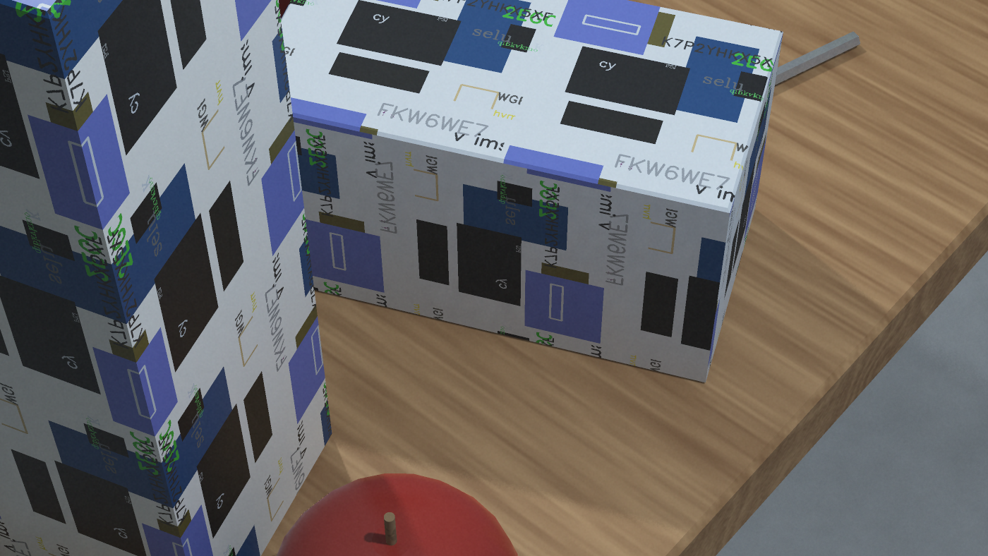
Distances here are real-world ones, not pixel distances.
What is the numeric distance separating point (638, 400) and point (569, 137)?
0.082 metres

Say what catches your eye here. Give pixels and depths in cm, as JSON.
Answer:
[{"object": "box", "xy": [533, 165], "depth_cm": 47.7}]

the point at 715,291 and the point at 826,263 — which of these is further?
the point at 826,263

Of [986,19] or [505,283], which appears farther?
[986,19]

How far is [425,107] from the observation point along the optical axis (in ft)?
1.607

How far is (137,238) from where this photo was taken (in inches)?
14.28

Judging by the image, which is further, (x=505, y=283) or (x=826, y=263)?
(x=826, y=263)

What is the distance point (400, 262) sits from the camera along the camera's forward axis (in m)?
0.523

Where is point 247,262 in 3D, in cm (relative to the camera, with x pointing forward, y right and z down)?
(41.8, -5.5, -0.3)

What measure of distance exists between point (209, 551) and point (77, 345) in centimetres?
8.7

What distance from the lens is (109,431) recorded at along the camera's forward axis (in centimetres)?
40.7

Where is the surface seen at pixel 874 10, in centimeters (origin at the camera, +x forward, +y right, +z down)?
(61.9, 12.5, -8.8)

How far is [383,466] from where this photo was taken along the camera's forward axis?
50.7 cm

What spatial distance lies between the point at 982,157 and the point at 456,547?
23.8 centimetres

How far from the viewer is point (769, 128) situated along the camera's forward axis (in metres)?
0.586

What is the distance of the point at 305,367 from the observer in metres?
0.476

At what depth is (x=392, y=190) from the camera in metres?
0.500

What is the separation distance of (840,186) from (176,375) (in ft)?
0.809
